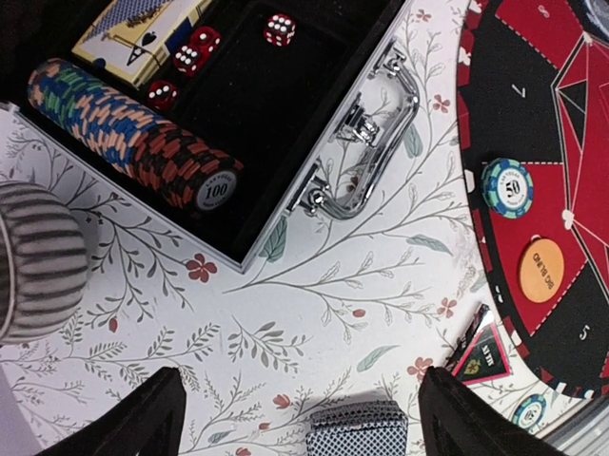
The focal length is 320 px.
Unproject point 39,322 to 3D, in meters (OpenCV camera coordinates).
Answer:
(-0.149, 0.056, 0.137)

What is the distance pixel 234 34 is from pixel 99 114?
97mm

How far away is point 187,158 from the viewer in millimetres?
153

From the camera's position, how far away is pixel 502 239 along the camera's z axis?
0.199m

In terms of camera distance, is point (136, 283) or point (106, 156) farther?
point (136, 283)

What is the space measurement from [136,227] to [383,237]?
15.8cm

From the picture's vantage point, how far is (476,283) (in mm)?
201

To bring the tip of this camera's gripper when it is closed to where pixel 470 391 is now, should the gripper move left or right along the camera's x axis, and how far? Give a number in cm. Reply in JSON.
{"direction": "right", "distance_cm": 4.5}

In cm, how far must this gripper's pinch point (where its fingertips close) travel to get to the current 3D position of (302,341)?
10.5

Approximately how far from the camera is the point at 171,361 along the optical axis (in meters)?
0.193

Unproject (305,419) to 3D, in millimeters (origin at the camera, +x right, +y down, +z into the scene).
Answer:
(3, 135, 196)

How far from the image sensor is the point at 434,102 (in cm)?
20.0

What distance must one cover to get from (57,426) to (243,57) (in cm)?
33.4

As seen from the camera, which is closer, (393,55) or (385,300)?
(393,55)

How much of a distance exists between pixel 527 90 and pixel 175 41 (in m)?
0.262

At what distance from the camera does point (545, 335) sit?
0.201 metres

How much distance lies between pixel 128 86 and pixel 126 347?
0.567 feet

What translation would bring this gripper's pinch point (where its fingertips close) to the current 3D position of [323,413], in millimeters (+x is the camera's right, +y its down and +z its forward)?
(14, 75, 98)

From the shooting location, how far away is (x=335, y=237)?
7.77 inches

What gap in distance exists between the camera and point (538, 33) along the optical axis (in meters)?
0.202

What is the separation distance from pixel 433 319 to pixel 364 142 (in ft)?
0.407

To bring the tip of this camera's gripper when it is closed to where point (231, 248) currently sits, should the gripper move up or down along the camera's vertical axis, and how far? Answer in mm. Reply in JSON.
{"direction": "up", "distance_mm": 39}

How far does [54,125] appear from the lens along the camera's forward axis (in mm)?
160

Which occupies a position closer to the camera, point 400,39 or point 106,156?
point 106,156

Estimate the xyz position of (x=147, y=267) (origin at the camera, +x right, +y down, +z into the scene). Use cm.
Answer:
(-9.9, 2.8, 19.3)
